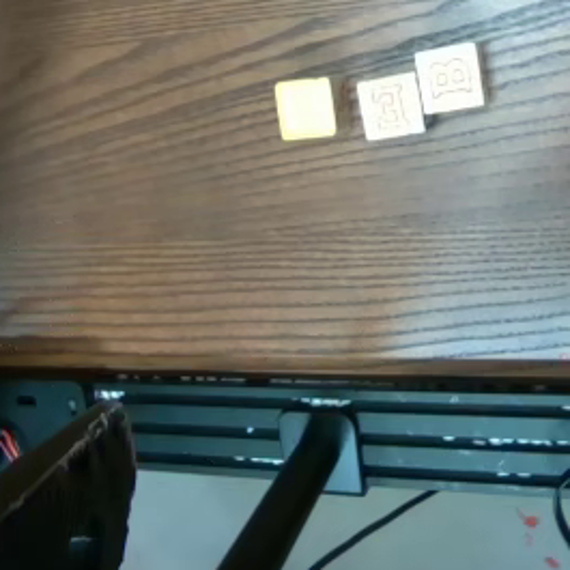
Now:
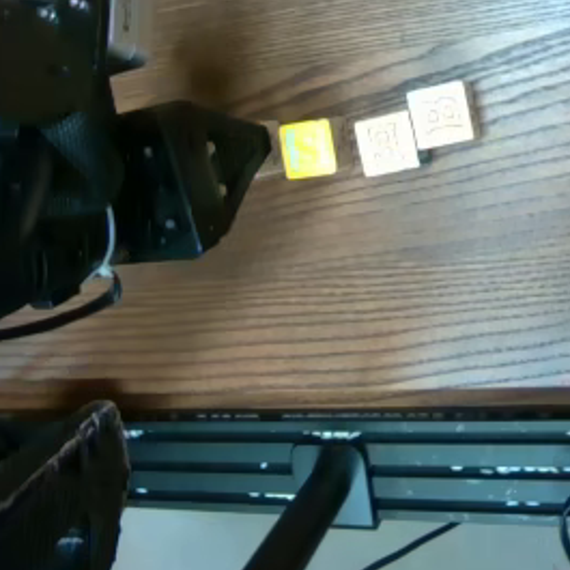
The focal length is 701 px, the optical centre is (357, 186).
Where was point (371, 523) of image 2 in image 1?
[359, 490]
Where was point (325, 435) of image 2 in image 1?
[315, 402]
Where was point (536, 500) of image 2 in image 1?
[528, 471]
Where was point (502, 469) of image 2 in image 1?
[494, 441]
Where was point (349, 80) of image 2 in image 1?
[351, 35]
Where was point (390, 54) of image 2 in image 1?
[396, 9]
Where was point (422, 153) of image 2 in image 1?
[428, 118]
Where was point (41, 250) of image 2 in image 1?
moved
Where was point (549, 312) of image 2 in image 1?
[550, 285]
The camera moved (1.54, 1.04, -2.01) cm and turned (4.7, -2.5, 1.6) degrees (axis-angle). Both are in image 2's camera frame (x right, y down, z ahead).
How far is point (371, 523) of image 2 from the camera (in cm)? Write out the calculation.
In image 1: (359, 490)
Lens distortion: small
Without the rotation = (359, 490) rotated by (-4.7, 2.5, -1.6) degrees = (400, 561)
Parallax in y = 561 - 523 = 38 px
Pixels from centre = 561 - 186 = 375 px
Depth = (focal length * move down - pixels from centre * move ahead) / parallax = (701 * 1.04 - 375 * (-2.01)) / 38 = (729.04 - (-753.75)) / 38 = 1482.79 / 38 = 39.0 cm
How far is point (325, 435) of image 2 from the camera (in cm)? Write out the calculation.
In image 1: (315, 402)
Lens distortion: small
Without the rotation = (315, 402) rotated by (-4.7, 2.5, -1.6) degrees = (352, 467)
Parallax in y = 467 - 435 = 32 px
Pixels from centre = 467 - 186 = 281 px
Depth = (focal length * move down - pixels from centre * move ahead) / parallax = (701 * 1.04 - 281 * (-2.01)) / 32 = (729.04 - (-564.81)) / 32 = 1293.85 / 32 = 40.4 cm
